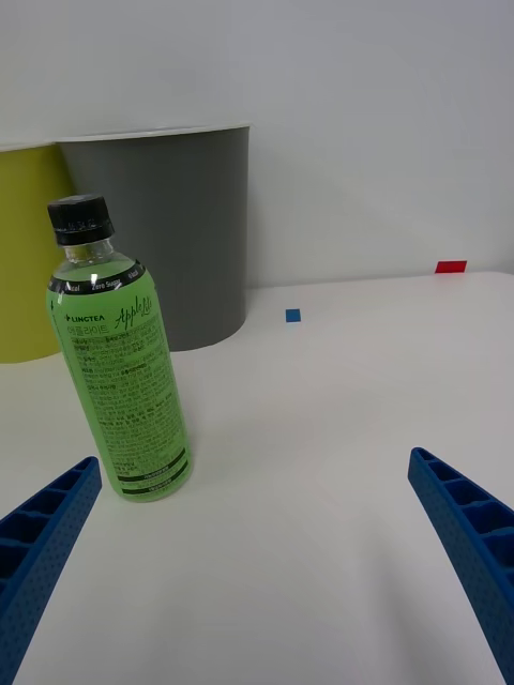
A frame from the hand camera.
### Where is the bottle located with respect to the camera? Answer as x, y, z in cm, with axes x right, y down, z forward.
(-7.6, 1.1, 24.3)

